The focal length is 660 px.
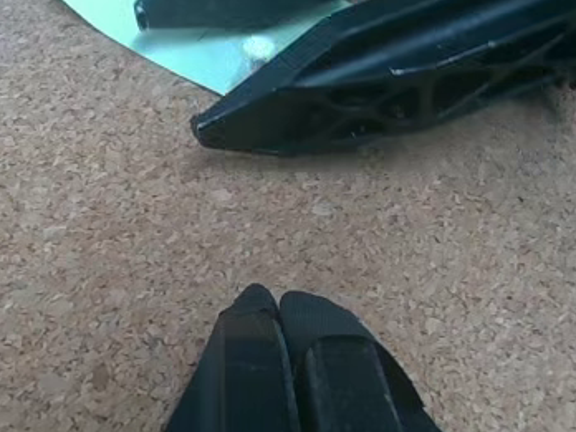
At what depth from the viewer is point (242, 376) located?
7.2cm

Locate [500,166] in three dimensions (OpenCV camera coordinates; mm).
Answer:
(44, -10, 141)

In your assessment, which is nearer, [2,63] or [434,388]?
[434,388]

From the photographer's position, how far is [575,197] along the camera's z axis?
0.138 meters

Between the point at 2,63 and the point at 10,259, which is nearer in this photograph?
the point at 10,259

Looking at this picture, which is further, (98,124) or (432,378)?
(98,124)

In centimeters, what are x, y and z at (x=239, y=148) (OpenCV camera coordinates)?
(-0.9, -1.3, 12.5)

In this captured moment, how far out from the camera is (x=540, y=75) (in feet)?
0.427

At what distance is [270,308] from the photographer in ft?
0.309

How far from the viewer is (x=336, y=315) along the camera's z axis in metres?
0.092

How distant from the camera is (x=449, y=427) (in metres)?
0.098

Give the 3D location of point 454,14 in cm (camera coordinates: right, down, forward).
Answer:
(2.8, -3.4, 11.6)

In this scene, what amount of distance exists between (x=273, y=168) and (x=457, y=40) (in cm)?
4.0

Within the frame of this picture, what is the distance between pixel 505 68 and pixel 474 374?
0.056m

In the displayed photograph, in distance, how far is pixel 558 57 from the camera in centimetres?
12.7

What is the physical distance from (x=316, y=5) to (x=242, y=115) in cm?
5.4

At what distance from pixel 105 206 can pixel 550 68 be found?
8.7cm

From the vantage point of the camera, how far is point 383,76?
11.3 cm

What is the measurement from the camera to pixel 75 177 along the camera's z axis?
12.1 cm

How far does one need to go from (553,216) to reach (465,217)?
0.060 feet
